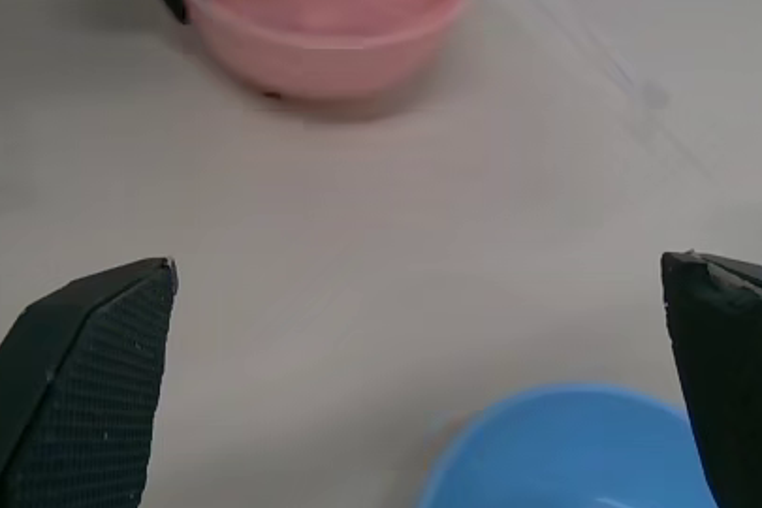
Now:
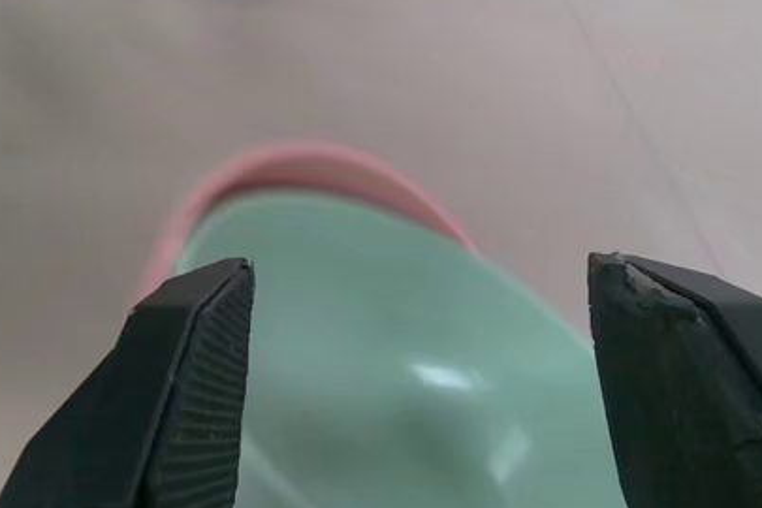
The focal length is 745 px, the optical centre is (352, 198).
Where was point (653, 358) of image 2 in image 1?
on the gripper
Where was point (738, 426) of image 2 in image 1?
on the gripper
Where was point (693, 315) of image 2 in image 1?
on the gripper
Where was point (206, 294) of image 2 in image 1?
on the gripper
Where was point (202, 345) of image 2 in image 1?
on the gripper
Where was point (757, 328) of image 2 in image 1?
on the gripper
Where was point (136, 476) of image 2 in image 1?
on the gripper
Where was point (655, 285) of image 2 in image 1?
on the gripper
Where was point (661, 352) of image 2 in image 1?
on the gripper
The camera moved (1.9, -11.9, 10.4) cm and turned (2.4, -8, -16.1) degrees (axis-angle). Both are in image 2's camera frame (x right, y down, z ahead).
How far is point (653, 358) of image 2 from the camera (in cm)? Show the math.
In image 1: it moves with the camera, so can't triangulate
Depth by eye ≈ 7.8 cm
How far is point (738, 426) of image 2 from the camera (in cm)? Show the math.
In image 1: it moves with the camera, so can't triangulate
Depth by eye ≈ 6.2 cm
